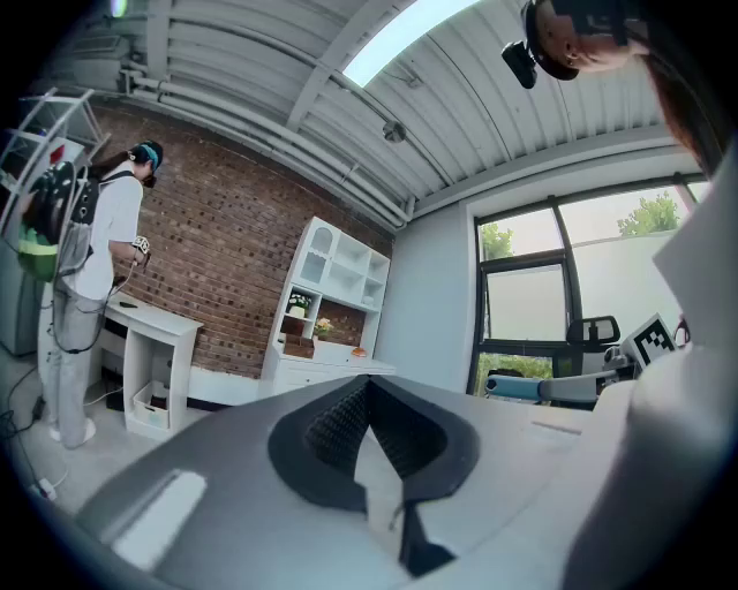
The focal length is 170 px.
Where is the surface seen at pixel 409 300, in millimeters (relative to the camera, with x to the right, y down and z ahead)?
(496, 96, 2075)

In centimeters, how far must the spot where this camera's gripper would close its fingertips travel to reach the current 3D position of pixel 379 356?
216.8

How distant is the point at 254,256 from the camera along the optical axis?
140.9 centimetres

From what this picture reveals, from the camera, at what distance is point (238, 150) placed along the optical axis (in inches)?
49.01

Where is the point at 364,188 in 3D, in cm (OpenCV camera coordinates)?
(-4.5, -116.6, 178.0)

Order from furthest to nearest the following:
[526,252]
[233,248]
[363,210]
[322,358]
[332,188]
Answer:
[363,210], [332,188], [526,252], [233,248], [322,358]

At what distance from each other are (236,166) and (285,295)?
1443mm

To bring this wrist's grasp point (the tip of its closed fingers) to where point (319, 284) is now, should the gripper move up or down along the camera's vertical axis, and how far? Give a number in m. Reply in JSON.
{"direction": "up", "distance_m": 0.125}

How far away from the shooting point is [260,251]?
144.3 centimetres

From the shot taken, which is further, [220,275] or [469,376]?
[469,376]

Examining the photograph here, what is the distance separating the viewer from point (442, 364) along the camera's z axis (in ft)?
5.011

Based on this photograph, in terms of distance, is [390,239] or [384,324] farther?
[390,239]

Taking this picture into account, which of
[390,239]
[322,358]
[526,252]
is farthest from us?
[390,239]

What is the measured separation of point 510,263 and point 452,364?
47.60 inches

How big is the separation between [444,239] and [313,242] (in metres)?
1.499

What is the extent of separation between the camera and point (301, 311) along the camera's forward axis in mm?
1412

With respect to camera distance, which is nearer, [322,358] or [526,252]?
[322,358]

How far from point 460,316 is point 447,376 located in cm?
57.7

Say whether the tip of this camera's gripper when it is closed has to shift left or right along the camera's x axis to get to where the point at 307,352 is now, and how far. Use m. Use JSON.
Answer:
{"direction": "left", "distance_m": 0.404}

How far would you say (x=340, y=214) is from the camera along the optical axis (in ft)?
6.698

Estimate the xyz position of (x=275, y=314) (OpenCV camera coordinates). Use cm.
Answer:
(-87.7, 20.3, 150.4)

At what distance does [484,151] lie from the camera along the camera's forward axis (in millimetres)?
1345

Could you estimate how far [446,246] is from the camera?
190.4cm

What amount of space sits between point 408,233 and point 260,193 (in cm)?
197.6

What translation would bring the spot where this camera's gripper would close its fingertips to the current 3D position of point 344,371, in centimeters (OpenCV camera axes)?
(-18.5, 51.5, 106.2)

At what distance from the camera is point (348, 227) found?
2109mm

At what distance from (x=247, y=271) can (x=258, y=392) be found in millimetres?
1086
